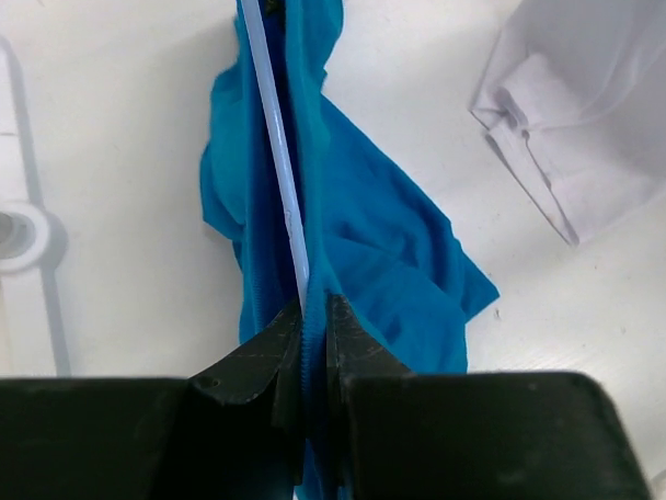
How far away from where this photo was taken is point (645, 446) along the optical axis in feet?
1.185

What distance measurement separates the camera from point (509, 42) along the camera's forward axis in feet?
1.424

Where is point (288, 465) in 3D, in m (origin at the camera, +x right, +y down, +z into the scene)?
(-0.008, 0.040, 0.078)

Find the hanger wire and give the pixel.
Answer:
(277,150)

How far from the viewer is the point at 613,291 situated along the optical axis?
0.392m

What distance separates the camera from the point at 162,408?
0.106 ft

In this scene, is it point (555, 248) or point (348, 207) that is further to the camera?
point (555, 248)

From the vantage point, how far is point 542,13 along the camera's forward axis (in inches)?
15.79

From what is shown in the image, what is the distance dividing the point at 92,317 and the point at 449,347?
0.279 metres

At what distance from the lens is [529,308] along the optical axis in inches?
14.95

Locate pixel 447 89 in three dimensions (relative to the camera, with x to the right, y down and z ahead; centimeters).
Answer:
(11.3, -15.8, 42.3)

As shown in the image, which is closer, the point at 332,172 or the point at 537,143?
the point at 332,172

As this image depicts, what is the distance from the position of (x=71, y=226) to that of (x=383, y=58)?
325 mm

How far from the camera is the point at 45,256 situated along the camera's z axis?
1.079ft

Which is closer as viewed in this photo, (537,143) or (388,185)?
(388,185)

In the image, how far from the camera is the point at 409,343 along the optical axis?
0.285 m

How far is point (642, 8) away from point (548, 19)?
0.278ft

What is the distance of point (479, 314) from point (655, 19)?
26.6 centimetres
